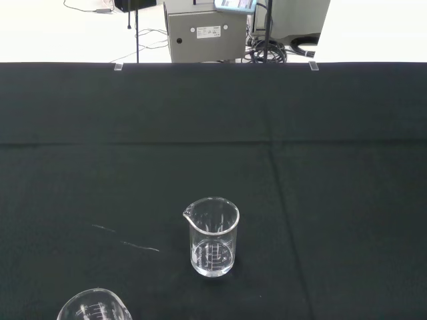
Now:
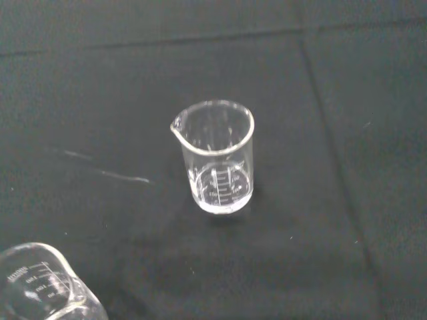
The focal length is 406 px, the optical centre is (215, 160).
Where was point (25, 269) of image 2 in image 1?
[86, 307]
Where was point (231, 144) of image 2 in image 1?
[222, 227]
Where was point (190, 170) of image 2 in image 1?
[193, 243]
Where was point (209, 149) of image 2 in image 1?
[207, 230]
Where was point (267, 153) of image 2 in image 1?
[245, 233]
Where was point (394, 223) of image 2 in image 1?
[330, 288]
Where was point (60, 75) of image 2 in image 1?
[89, 165]
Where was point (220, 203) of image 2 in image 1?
[212, 269]
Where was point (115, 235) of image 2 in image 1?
[134, 289]
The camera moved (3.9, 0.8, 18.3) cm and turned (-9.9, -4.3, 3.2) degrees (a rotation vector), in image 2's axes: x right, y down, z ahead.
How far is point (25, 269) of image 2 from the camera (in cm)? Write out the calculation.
Same point in image 1: (86, 307)
Lens distortion: small
Corrected for the turn = (86, 307) rotated by (9.9, 4.3, -3.2) degrees = (130, 235)
Shift in x = 130 - 25 = 105 px
Pixels from centre = 130 - 215 = -85 px
Depth = (focal length * move right - pixels from centre * move ahead) / shift = (406 * 3.9 - (-85) * 18.3) / 105 = (1583.4 - (-1555.5)) / 105 = 3138.9 / 105 = 29.9 cm
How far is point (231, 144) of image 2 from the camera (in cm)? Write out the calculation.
Same point in image 1: (222, 227)
Lens distortion: small
Corrected for the turn = (222, 227) rotated by (9.9, 4.3, -3.2) degrees = (254, 155)
Shift in x = 254 - 231 = 23 px
Pixels from centre = 254 - 215 = 39 px
Depth = (focal length * move right - pixels from centre * move ahead) / shift = (406 * 3.9 - 39 * 18.3) / 23 = (1583.4 - 713.7) / 23 = 869.7 / 23 = 37.8 cm
